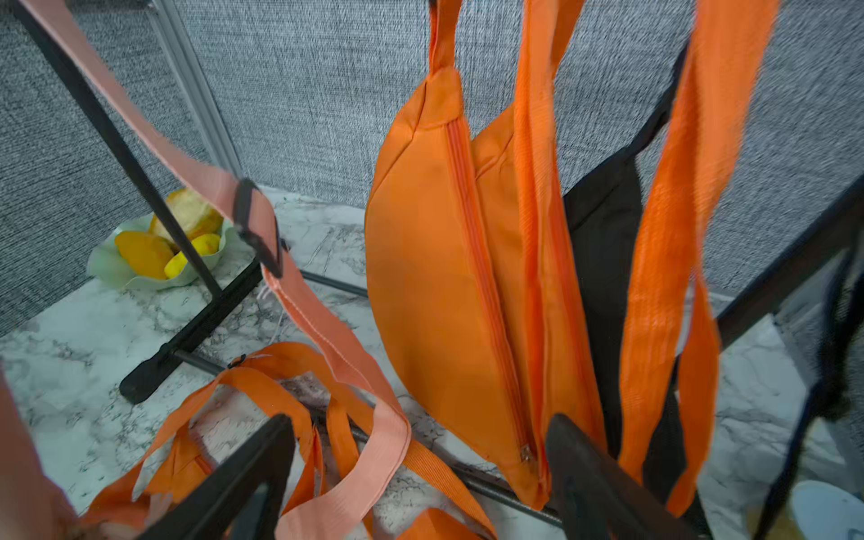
Question: Tell me how far into the scene the pink strap at column 331, row 514 sits, measured from the camera. (in inches)
Answer: 10.9

Question: Does the hand have to go higher or lower in its camera image to point at the pink strap at column 331, row 514?
Answer: down

Question: Is the pink strap at column 331, row 514 found on the right side of the jaws from the camera's view?
Answer: no

Question: Do I correct left or right to get aligned with the orange bag at column 475, row 300?
Answer: right

Question: how far in front of the tool tip is the orange bag at column 475, row 300, along the approach
(in inches)
Answer: 5.8

